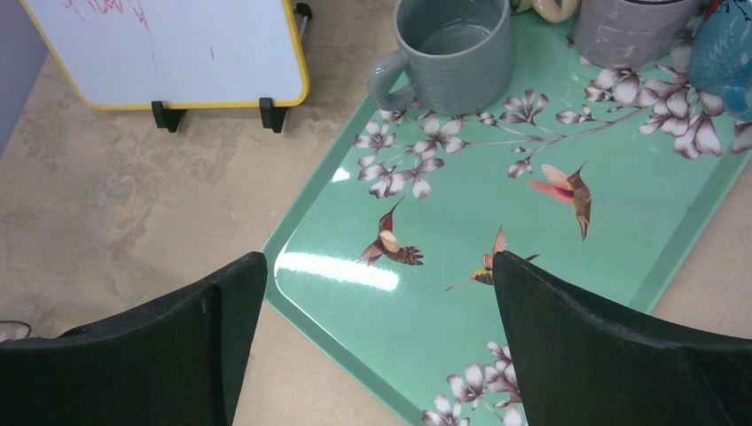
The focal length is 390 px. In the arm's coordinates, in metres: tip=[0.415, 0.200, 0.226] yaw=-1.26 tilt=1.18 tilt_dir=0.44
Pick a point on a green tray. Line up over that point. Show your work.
Green tray: at (411, 335)
Going straight down, the gripper lands at: (448, 296)
Error right in the picture ≈ -0.036 m
Error up in the picture ≈ -0.033 m
Picture right, in the arm's axes = (cos(yaw), sin(yaw)) = (cos(-1.26), sin(-1.26)) = (0.306, -0.952)
Picture up, in the arm's axes = (-sin(yaw), cos(yaw)) = (0.952, 0.306)
Move = error right * picture right + error up * picture up = -0.036 * (0.306, -0.952) + (-0.033) * (0.952, 0.306) = (-0.042, 0.024) m
Target = tip + move = (0.415, 0.200) + (-0.042, 0.024) = (0.373, 0.224) m
Length of the move = sqrt((-0.042)^2 + 0.024^2) = 0.048 m
Lined up already (within 0.02 m)? 0.048 >= 0.02, so no
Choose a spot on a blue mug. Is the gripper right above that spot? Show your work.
Blue mug: at (719, 74)
Going straight down, the gripper lands at: (448, 296)
Error right in the picture ≈ 0.217 m
Error up in the picture ≈ 0.158 m
Picture right, in the arm's axes = (cos(yaw), sin(yaw)) = (cos(-1.26), sin(-1.26)) = (0.306, -0.952)
Picture up, in the arm's axes = (-sin(yaw), cos(yaw)) = (0.952, 0.306)
Move = error right * picture right + error up * picture up = 0.217 * (0.306, -0.952) + 0.158 * (0.952, 0.306) = (0.217, -0.158) m
Target = tip + move = (0.415, 0.200) + (0.217, -0.158) = (0.632, 0.042) m
Length of the move = sqrt(0.217^2 + (-0.158)^2) = 0.268 m
Lined up (within 0.02 m)? 0.268 >= 0.02, so no
